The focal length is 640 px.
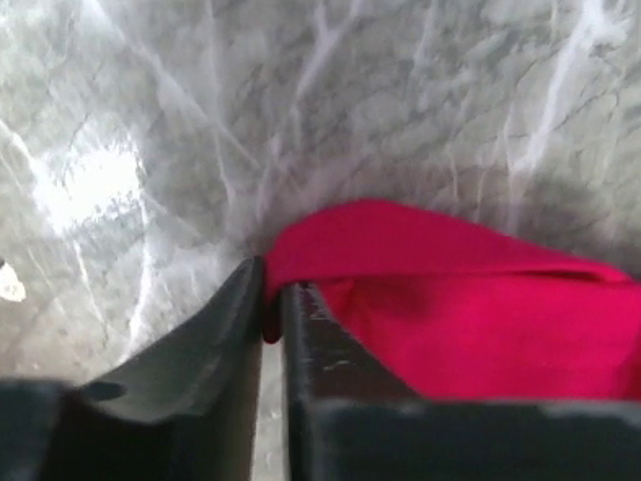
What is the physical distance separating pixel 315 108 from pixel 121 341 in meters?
0.08

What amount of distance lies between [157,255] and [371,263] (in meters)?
0.05

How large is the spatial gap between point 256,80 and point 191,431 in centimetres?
8.0

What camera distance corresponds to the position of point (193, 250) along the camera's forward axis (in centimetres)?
15.2

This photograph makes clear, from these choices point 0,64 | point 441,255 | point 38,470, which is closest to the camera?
point 38,470

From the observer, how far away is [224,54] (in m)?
0.13

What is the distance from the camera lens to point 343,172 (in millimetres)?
145

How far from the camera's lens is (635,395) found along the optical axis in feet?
0.54

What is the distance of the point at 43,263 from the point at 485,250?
0.10 m

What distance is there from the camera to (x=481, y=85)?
0.14m

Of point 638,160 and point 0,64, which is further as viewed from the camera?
point 638,160

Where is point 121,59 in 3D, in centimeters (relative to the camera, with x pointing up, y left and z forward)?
(3.6, 4.0, 12.4)

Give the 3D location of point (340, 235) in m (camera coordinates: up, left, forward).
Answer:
(0.001, -0.004, 0.146)

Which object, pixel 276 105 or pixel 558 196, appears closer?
pixel 276 105

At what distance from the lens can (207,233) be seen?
5.90 inches

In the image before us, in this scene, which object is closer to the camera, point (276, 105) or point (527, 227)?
point (276, 105)

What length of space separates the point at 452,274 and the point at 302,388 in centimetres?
7.6

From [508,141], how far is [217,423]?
0.308 feet

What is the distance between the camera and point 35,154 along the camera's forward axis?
13.3 centimetres

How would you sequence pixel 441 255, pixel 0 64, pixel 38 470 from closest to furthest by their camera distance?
pixel 38 470 < pixel 0 64 < pixel 441 255

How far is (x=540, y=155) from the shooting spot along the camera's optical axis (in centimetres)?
15.0

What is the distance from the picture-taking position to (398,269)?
0.471 feet

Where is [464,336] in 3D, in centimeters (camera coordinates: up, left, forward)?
(-2.3, -3.4, 15.4)
